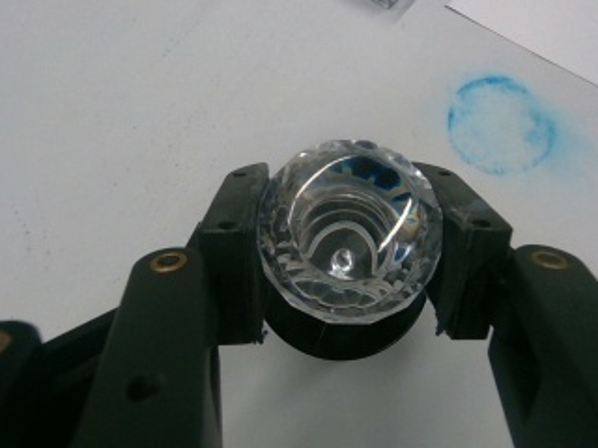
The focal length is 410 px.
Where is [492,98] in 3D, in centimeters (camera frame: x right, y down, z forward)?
(8.8, -5.7, 17.9)

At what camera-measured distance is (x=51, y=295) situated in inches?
7.01

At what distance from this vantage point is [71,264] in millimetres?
182

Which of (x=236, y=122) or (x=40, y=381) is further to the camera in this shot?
(x=236, y=122)

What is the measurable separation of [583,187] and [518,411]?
0.13 metres

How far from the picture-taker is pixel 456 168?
0.17 m

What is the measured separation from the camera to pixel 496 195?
0.543 feet

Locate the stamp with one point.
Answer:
(348, 243)

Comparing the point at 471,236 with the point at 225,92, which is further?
the point at 225,92

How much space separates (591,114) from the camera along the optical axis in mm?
170

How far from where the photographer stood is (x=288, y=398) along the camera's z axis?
0.15 m

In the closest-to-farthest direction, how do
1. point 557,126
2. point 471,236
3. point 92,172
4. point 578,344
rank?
point 578,344 < point 471,236 < point 557,126 < point 92,172

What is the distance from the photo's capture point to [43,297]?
0.18 meters

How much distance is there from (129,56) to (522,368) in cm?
22.4

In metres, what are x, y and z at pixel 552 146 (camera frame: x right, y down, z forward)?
(0.109, -0.033, 0.168)

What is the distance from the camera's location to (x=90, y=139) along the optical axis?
202 mm

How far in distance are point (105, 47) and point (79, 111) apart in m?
0.04

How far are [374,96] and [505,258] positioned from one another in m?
0.13
